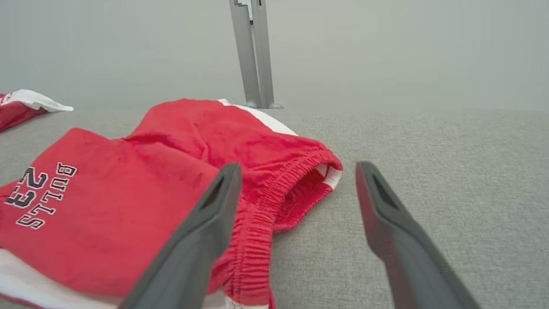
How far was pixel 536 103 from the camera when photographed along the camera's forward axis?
62.3 cm

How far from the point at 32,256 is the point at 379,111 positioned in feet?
1.285

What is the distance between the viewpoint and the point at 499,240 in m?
0.205

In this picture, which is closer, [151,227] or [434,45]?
[151,227]

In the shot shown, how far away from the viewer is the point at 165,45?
70.1 cm

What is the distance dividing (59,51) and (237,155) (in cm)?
75.0

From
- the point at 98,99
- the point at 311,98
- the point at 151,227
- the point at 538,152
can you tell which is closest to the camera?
the point at 151,227

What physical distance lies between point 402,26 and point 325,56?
0.171 m

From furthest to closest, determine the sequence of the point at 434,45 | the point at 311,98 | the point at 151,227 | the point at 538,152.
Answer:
1. the point at 311,98
2. the point at 434,45
3. the point at 538,152
4. the point at 151,227

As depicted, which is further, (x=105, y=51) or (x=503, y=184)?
(x=105, y=51)

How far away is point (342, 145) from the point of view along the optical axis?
0.320m

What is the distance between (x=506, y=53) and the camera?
0.576m

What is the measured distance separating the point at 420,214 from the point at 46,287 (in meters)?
0.282

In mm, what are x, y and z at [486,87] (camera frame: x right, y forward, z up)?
(480, 623, 151)

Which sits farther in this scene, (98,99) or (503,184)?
(98,99)

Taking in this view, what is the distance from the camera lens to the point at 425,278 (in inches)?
2.50

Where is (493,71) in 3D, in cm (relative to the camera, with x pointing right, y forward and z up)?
(47.9, 60.0, 18.2)

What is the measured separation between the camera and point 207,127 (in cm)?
33.6

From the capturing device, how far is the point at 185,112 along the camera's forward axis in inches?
14.13

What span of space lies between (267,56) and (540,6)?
56.3cm

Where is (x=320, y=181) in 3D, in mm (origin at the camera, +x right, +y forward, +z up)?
(40, 250, -24)

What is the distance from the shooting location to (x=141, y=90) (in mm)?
782

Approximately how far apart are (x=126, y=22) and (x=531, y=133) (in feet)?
2.620
